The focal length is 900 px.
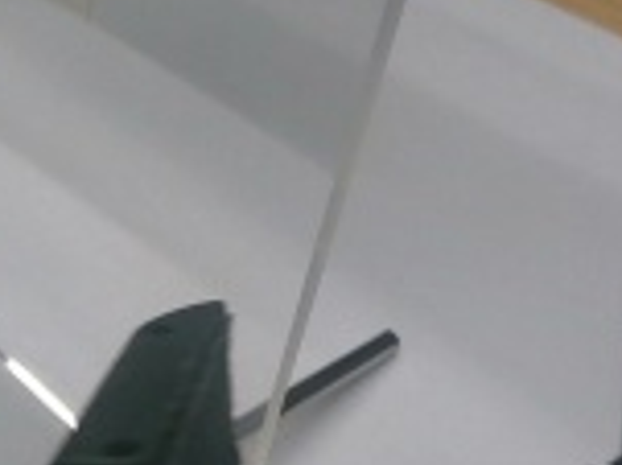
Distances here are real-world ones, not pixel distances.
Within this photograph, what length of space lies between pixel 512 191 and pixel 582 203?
22 mm

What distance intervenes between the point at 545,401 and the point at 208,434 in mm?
148

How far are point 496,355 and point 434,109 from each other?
11.3 centimetres

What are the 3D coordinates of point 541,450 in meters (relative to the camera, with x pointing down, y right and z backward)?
(0.050, 0.053, -0.200)

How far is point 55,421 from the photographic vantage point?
18.9 centimetres

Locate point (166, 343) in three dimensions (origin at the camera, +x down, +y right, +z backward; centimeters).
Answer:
(1.1, -1.4, -9.1)

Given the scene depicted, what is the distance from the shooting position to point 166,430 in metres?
0.074

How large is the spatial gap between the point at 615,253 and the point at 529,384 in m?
0.065

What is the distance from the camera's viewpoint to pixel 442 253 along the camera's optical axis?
24.9 centimetres

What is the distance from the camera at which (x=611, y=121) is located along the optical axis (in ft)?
1.037

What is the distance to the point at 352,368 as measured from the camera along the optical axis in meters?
0.211

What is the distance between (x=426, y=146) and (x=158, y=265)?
102 mm

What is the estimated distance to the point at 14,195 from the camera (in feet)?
0.804

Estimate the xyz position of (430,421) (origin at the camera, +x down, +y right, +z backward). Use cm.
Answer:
(4.4, 2.8, -20.2)

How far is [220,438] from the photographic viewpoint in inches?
3.40

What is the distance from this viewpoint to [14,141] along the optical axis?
25.9 centimetres

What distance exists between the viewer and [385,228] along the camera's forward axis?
255 mm
